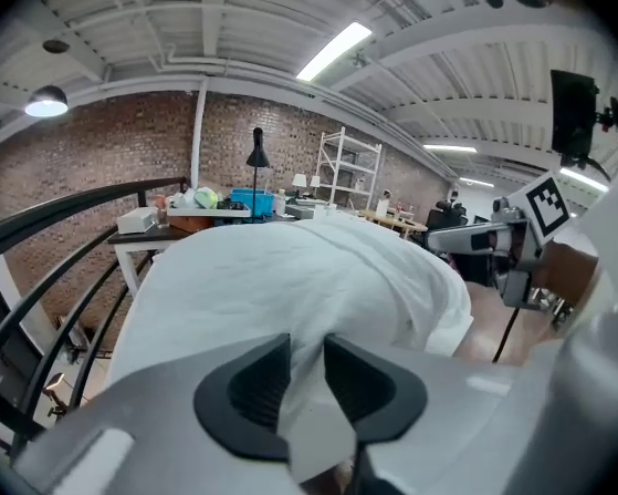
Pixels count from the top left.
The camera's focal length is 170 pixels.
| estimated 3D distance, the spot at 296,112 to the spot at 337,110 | 85.8 centimeters. |
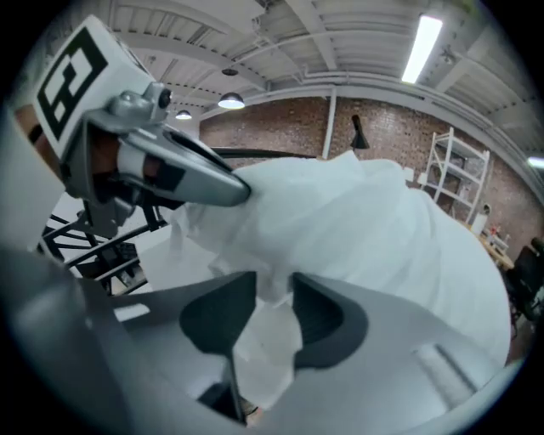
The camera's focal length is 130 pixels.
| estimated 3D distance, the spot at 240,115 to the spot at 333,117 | 292.9 centimeters. |
